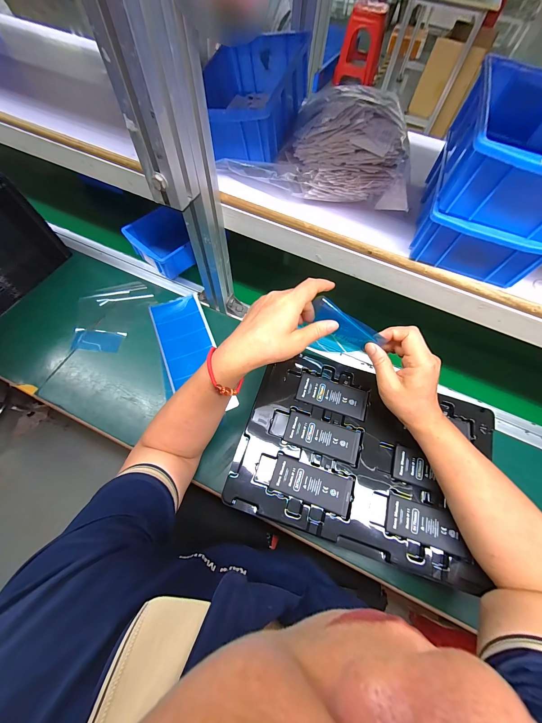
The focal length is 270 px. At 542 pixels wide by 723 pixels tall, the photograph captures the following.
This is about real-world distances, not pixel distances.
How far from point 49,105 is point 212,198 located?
63.3 centimetres

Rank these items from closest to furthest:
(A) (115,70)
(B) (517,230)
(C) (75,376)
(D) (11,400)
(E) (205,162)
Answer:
(A) (115,70) < (B) (517,230) < (E) (205,162) < (C) (75,376) < (D) (11,400)

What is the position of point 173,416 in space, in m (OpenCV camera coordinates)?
(-0.125, 0.070, 0.343)

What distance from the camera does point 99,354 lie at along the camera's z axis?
51.0 centimetres

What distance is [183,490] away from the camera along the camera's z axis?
0.362m

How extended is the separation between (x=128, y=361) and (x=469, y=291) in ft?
1.816

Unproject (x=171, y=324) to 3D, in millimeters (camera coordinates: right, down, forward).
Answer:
(-199, -73, 535)

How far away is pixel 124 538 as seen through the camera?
0.768ft

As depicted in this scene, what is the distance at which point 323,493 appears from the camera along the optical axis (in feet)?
1.110

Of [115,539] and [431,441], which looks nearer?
[115,539]

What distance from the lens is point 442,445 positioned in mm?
308

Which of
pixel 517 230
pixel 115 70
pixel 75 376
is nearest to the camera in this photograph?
pixel 115 70

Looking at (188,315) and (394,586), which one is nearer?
(394,586)

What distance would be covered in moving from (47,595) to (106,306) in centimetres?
50.0

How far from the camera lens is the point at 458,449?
1.008 ft

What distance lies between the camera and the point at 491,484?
11.61 inches

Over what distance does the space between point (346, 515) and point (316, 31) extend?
2.395 ft

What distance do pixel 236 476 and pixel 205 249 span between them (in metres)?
0.334

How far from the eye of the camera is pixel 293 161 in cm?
36.0

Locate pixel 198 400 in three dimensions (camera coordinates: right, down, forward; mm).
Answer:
(-88, 47, 322)

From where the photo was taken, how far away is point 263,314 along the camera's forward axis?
0.295 meters

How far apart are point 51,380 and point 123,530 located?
0.378 metres
